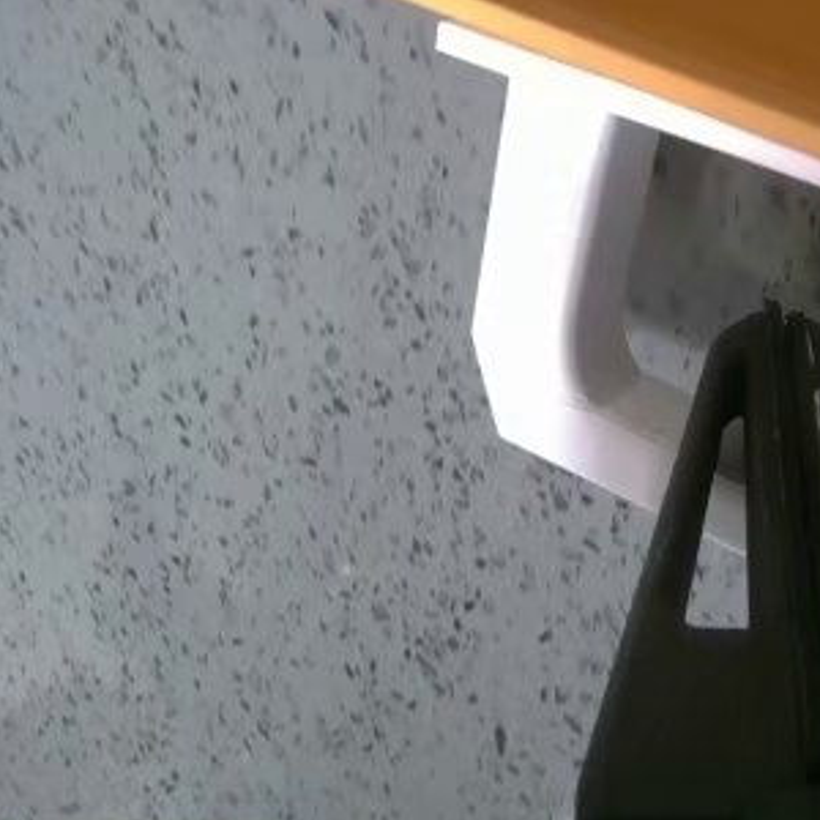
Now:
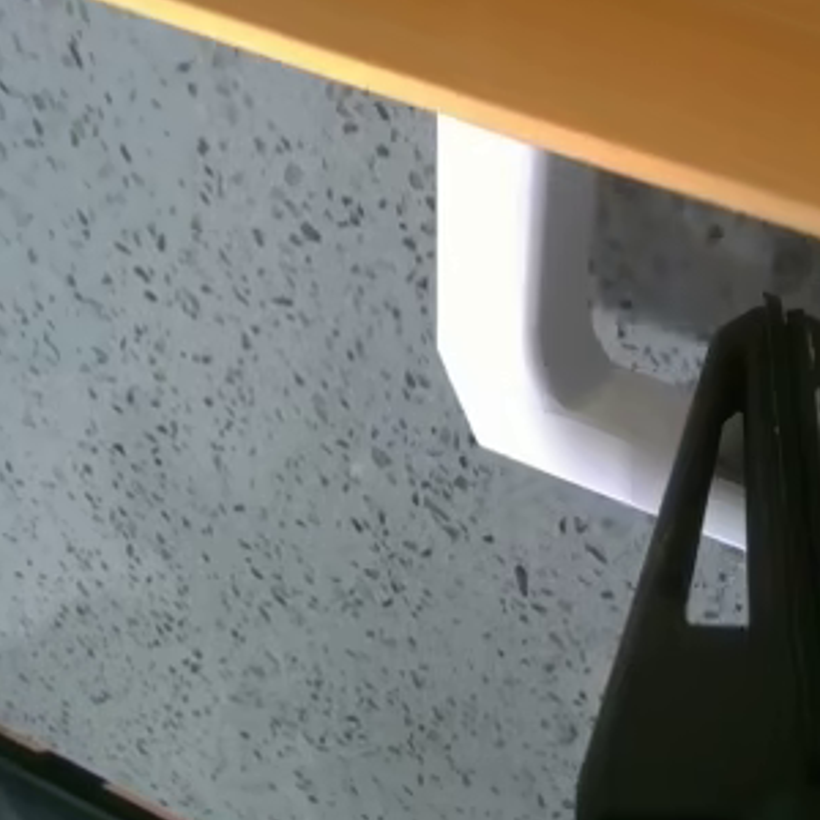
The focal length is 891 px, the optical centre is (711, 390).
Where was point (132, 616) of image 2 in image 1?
[116, 731]
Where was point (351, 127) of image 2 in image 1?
[389, 321]
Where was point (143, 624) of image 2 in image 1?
[125, 740]
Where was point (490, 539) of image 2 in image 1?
[473, 699]
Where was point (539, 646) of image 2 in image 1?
[509, 805]
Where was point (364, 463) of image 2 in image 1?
[363, 614]
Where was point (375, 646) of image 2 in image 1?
[350, 787]
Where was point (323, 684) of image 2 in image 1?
[294, 819]
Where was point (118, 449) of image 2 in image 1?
[130, 573]
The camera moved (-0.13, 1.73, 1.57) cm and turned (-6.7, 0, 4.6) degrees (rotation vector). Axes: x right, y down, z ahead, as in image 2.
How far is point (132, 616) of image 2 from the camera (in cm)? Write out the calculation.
In image 1: (116, 731)
Lens distortion: too large to triangulate
Depth ≈ 23.8 cm
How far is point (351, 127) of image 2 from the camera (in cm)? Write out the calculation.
In image 1: (389, 321)
Lens distortion: small
Without the rotation = (389, 321) rotated by (6.7, 0, -4.6) degrees = (376, 242)
Shift in y = 242 - 127 = 115 px
Pixels from centre = 242 - 390 = -148 px
Depth = (focal length × move down - pixels from centre × move ahead) / shift = (891 × 1.73 - (-148) × 1.57) / 115 = (1541.43 - (-232.36)) / 115 = 1773.79 / 115 = 15.4 cm
